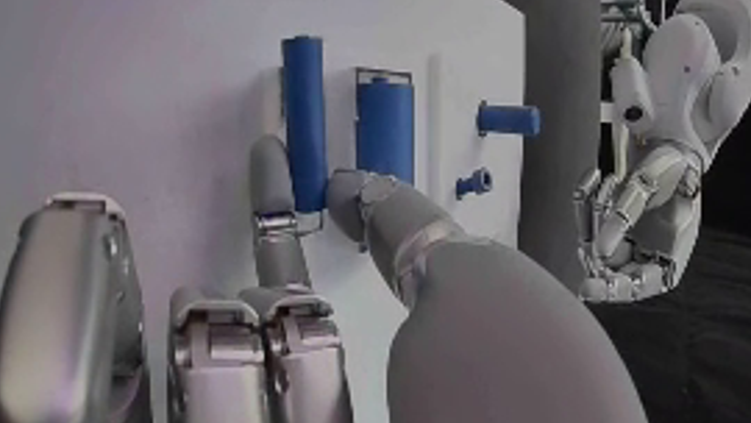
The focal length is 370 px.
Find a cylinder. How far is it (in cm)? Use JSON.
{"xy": [382, 98], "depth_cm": 16.1}
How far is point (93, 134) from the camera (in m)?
0.108
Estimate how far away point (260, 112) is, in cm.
15.1
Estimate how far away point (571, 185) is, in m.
0.490
